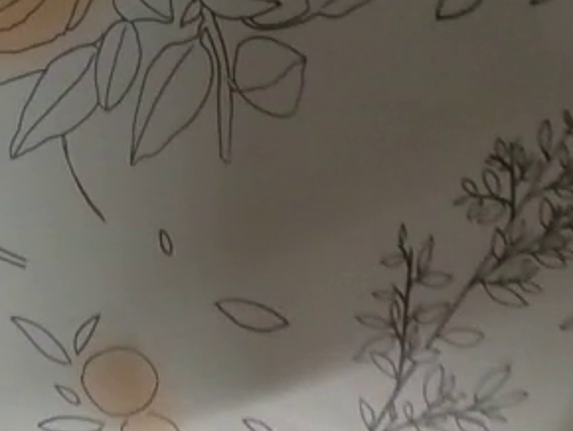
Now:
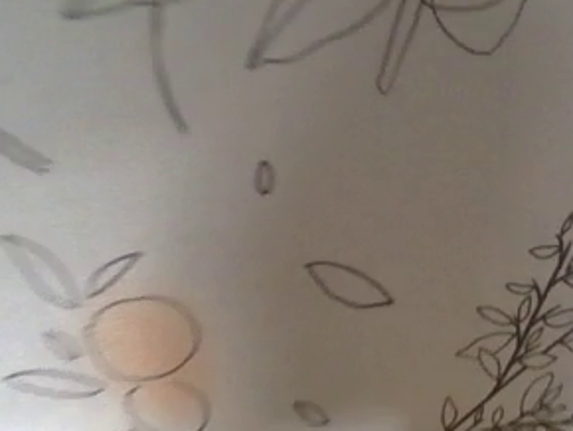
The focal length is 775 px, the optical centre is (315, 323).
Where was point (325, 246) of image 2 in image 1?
[223, 286]
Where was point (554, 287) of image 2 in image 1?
[412, 289]
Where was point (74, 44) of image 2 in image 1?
[20, 175]
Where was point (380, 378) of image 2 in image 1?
[301, 389]
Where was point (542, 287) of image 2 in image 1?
[402, 290]
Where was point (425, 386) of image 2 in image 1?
[339, 391]
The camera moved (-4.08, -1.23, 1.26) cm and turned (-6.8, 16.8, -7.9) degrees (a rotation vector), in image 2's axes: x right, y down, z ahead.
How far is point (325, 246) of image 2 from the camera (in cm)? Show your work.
Same point in image 1: (223, 286)
Lens distortion: small
Without the rotation = (223, 286) rotated by (6.8, -16.8, 7.9) degrees = (-12, 155)
Disparity in x = -12 - 325 = -337 px
Pixels from centre = -12 - 315 = -327 px
Depth = (focal length * move right - pixels from centre * move ahead) / disparity = (775 * (-4.08) - (-327) * 1.26) / (-337) = (-3162 - (-412.02)) / (-337) = -2749.98 / (-337) = 8.2 cm
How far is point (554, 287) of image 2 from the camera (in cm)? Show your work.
Same point in image 1: (412, 289)
Lens distortion: small
Without the rotation = (412, 289) rotated by (6.8, -16.8, 7.9) degrees = (194, 193)
Disparity in x = 194 - 554 = -360 px
Pixels from centre = 194 - 315 = -121 px
Depth = (focal length * move right - pixels from centre * move ahead) / disparity = (775 * (-4.08) - (-121) * 1.26) / (-360) = (-3162 - (-152.46)) / (-360) = -3009.54 / (-360) = 8.4 cm
